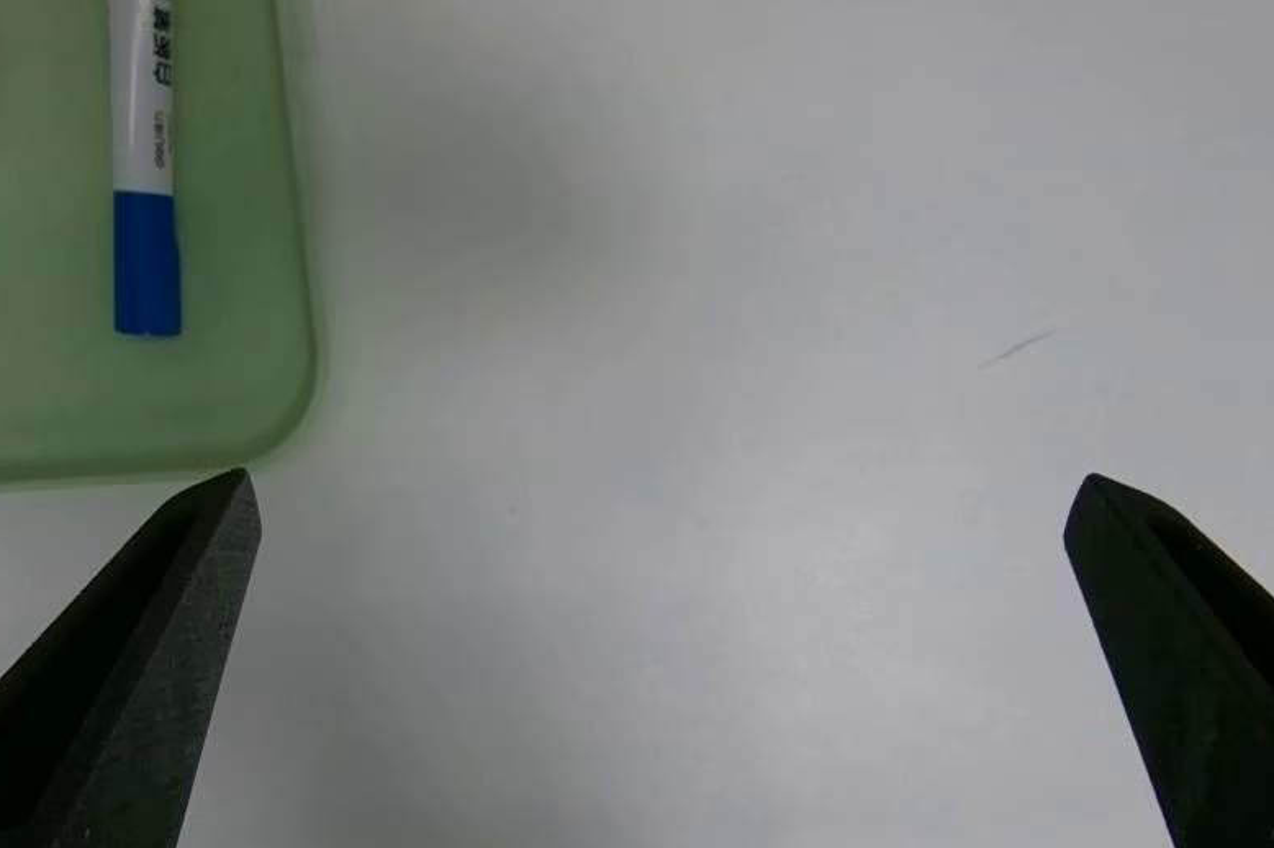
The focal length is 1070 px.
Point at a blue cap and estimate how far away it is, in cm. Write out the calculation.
Location: (146, 233)
Edges: (147, 193), (147, 334)
Size in the image = 334 - 193 = 141 px
Physical size: about 3.7 cm
Distance from the camera = focal length * physical size / size in the image = 1070 * 3.7 / 141 = 28.1 cm
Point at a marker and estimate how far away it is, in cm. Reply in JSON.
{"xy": [154, 302], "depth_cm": 29.2}
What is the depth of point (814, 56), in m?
0.29
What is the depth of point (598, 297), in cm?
30.6
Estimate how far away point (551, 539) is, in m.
0.32
